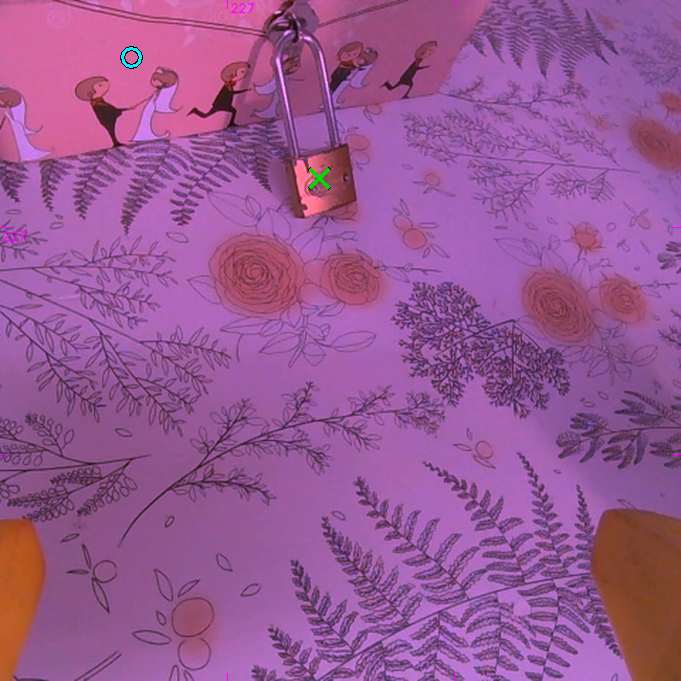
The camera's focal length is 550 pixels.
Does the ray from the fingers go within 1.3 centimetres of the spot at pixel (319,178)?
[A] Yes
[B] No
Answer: [B] No
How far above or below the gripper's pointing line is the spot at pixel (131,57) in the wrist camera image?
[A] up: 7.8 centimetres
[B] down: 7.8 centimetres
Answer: [A] up: 7.8 centimetres
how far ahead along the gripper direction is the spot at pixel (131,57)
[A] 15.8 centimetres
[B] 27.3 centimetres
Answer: [A] 15.8 centimetres
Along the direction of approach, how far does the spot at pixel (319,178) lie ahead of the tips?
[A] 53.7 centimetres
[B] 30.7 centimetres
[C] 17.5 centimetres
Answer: [C] 17.5 centimetres
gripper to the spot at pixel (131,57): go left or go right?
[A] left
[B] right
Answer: [A] left
